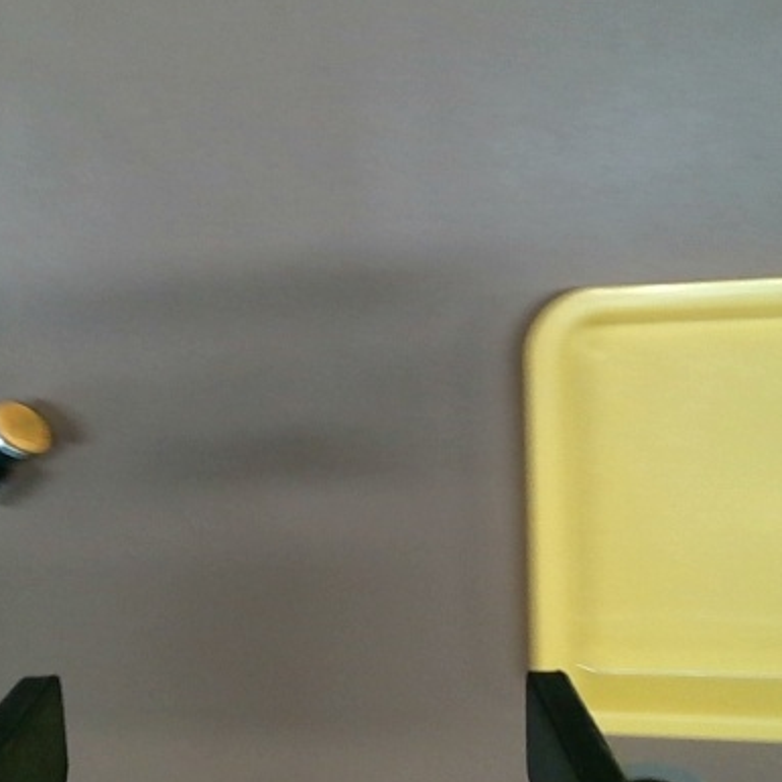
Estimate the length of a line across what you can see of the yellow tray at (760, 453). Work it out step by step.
Actual size ~ 26.1 cm
Edges: (759, 281), (759, 738)
Size in the image = 738 - 281 = 457 px
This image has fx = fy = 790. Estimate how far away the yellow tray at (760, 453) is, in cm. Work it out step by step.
Distance = focal length * actual size / size in the image = 790 * 26.1 / 457 = 45.1 cm
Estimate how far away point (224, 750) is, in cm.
54.9
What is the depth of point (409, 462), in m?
0.477
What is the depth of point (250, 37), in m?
0.437
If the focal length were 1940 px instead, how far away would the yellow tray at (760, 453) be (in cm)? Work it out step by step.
Distance = focal length * actual size / size in the image = 1940 * 26.1 / 457 = 110.8 cm
